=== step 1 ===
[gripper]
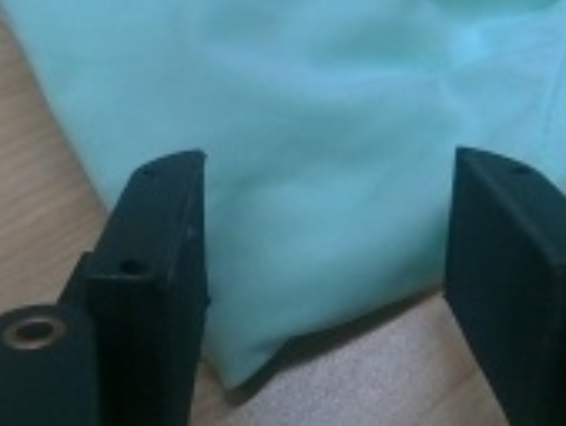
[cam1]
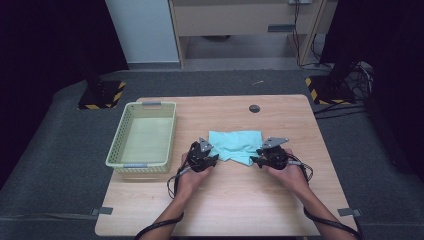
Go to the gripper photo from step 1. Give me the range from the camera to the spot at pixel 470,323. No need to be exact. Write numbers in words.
nine centimetres
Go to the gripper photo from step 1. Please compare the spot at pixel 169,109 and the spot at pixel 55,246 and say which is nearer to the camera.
the spot at pixel 169,109
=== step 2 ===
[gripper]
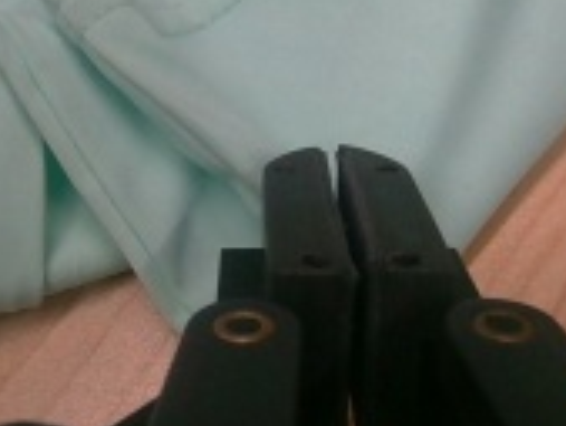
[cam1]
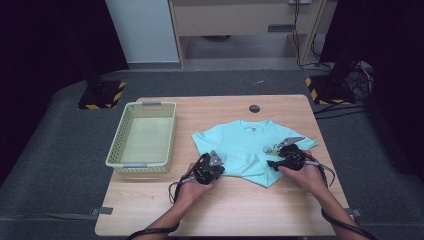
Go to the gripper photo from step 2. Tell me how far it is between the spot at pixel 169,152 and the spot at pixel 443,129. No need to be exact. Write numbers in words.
four centimetres
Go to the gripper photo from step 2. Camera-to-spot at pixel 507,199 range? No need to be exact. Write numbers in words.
eleven centimetres
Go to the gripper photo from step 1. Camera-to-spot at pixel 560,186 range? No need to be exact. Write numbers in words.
ten centimetres
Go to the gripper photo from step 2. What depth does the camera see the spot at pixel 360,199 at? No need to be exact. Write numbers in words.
nine centimetres
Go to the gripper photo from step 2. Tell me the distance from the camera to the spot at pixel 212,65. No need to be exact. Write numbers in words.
twelve centimetres
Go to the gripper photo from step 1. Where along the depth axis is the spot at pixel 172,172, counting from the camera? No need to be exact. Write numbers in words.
nine centimetres
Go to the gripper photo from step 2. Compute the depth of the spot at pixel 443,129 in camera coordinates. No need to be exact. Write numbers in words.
eleven centimetres
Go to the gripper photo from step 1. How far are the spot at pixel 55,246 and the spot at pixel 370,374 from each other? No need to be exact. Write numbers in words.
six centimetres
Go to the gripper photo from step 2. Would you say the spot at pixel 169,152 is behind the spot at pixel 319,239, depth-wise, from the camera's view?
yes
